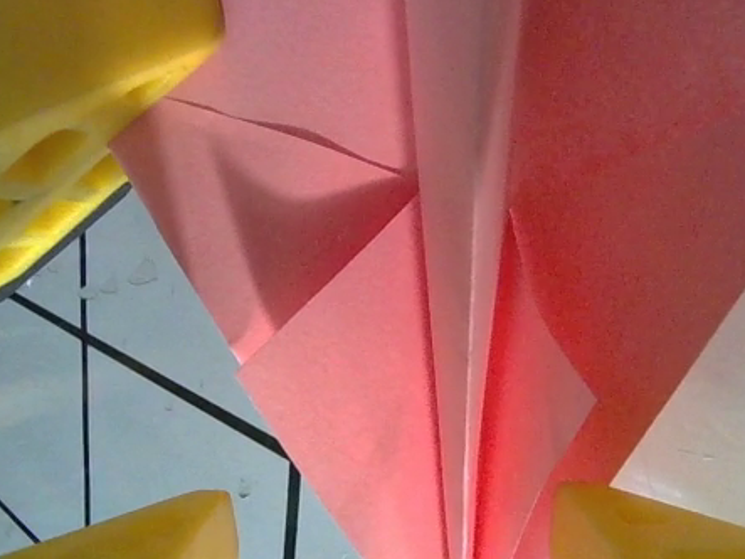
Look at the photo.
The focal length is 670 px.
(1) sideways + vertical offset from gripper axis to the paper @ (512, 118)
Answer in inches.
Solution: right by 0.7 in / up by 2.0 in
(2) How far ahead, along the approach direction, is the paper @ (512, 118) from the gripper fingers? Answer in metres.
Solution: 0.028 m
